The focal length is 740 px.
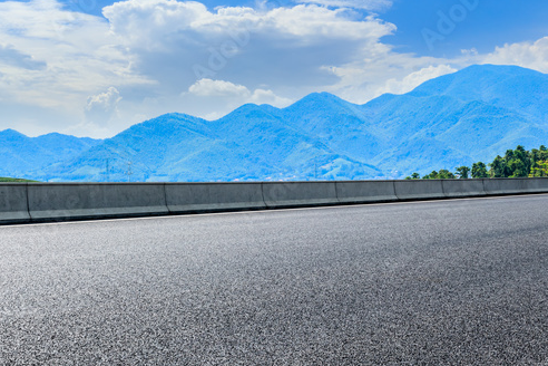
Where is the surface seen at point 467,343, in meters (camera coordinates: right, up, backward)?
(1.19, -1.00, -4.79)

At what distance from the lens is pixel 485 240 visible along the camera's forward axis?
1133 cm

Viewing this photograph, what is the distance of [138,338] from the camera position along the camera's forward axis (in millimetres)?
4566

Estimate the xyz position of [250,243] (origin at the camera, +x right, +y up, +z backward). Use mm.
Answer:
(-349, -861, -10447)

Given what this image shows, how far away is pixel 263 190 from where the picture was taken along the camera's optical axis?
70.5 ft

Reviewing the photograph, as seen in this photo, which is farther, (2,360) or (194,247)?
(194,247)

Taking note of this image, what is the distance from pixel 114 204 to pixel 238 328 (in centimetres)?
1221

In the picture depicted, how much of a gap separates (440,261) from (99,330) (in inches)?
197

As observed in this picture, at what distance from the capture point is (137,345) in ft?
14.4

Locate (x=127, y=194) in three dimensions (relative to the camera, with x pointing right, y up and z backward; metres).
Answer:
(-3.44, -0.28, -17.06)

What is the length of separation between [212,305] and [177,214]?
39.8 ft

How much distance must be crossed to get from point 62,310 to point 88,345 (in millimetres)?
1120

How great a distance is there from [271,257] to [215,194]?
11108mm

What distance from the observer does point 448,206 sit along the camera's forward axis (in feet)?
72.0

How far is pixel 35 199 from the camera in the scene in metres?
14.8

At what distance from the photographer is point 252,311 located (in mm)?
5560

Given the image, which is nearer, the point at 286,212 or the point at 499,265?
the point at 499,265

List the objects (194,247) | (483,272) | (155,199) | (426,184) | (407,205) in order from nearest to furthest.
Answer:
(483,272), (194,247), (155,199), (407,205), (426,184)

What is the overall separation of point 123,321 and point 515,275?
4472mm

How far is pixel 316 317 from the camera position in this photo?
541cm

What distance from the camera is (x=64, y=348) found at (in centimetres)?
425

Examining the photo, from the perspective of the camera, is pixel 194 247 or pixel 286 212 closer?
pixel 194 247

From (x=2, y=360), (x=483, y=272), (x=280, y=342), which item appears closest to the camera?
(x=2, y=360)
